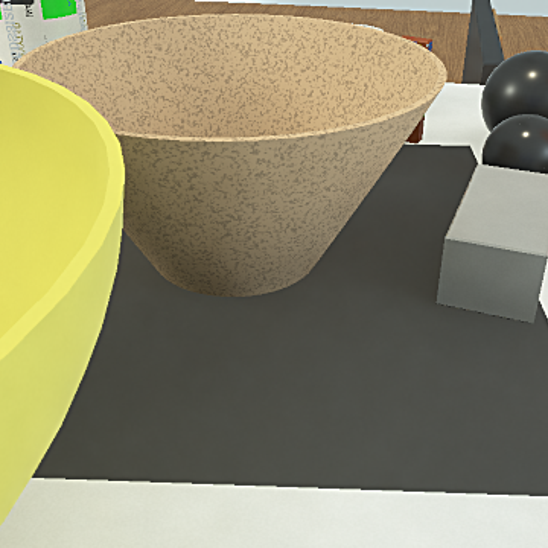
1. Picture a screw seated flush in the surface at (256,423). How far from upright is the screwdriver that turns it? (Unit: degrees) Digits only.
0
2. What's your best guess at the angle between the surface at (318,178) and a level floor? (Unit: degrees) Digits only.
62
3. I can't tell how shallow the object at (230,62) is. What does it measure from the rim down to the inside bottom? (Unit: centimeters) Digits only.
7.9
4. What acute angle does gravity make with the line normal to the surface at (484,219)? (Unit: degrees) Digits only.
0
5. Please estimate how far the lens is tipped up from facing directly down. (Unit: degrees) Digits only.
59
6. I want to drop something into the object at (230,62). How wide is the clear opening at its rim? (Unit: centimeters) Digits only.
16.2
